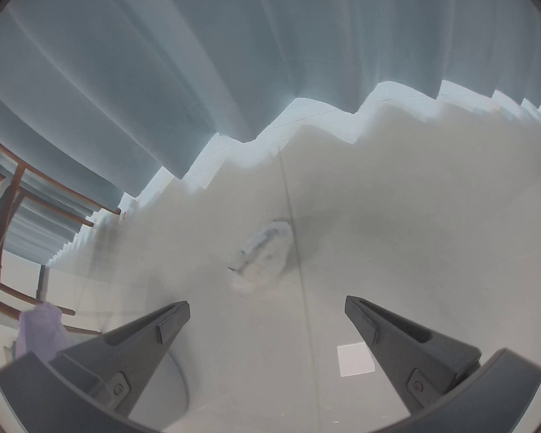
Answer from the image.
Input: For this image, determine the depth of the surface at [317, 294]. Round it.
Output: 20cm
Input: Please determine whether the surface at [274, 144] is closer to the camera than the surface at [362, 170].
Output: no
Input: Please tell me the depth of the surface at [194, 190] as seen from the camera. Round it.
Output: 37cm
